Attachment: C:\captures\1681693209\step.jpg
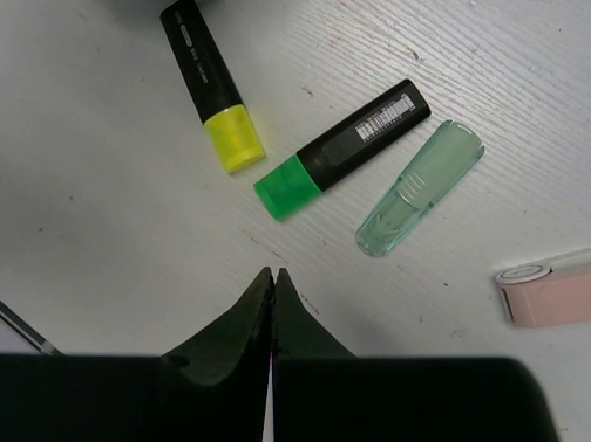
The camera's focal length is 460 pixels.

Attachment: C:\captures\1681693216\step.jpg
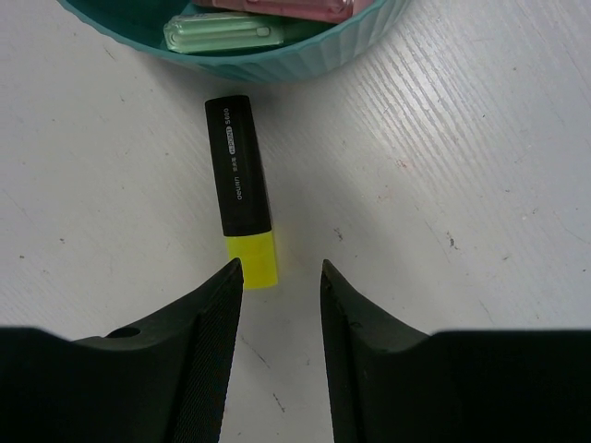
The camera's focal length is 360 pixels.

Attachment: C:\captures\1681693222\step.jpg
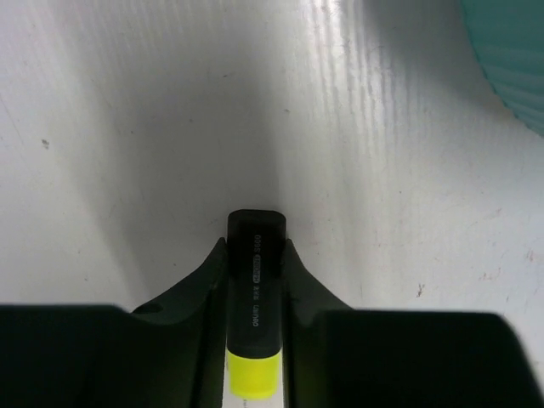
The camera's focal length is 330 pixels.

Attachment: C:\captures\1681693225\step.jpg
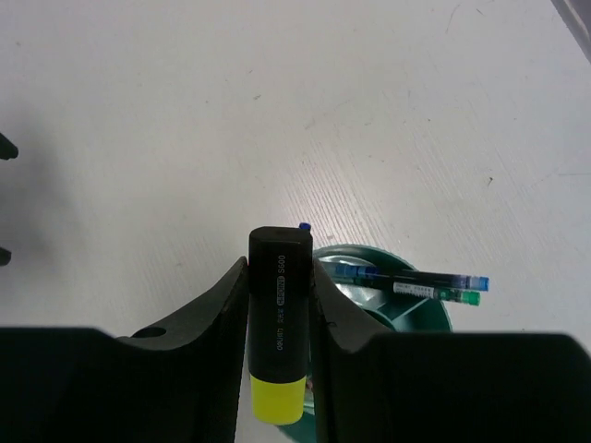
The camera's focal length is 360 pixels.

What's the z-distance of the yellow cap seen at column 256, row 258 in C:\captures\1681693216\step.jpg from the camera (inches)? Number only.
8.0
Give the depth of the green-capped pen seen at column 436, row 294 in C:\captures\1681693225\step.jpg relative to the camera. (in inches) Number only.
10.1
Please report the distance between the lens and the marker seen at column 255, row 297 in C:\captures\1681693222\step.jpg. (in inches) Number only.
5.6
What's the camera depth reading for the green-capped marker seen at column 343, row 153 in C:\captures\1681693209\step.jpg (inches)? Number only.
9.9
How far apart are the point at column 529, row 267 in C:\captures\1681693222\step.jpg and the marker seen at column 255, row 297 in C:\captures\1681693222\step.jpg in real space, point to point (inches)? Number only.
5.1
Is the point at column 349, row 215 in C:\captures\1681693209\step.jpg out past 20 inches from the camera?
No
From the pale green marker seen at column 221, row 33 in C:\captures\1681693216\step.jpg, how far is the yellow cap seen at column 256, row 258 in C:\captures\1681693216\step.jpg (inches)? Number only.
4.4
